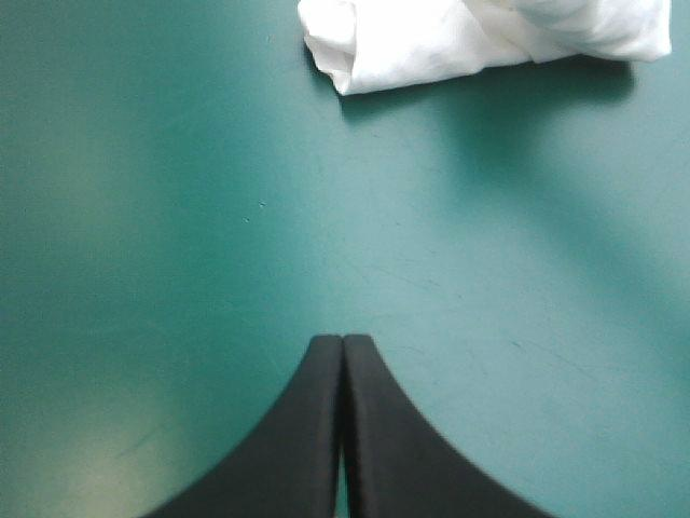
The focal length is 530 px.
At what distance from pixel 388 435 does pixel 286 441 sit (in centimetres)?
1.5

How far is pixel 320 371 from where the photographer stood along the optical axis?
0.097 m

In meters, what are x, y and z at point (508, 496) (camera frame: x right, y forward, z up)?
(0.019, 0.062, -0.031)

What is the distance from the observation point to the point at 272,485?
0.212 feet

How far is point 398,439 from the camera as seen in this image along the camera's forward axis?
0.076m

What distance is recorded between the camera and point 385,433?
0.255 feet

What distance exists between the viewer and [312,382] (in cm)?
9.3

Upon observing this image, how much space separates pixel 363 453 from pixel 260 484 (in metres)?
0.016

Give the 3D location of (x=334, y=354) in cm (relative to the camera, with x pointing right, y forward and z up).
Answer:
(-0.1, 10.4, -2.4)

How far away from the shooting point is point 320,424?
0.081 m

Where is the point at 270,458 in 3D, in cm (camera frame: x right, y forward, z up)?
(-0.9, 7.1, -3.0)

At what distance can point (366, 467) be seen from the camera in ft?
0.229

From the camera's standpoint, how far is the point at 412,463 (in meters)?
0.070

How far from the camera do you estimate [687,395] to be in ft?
0.823
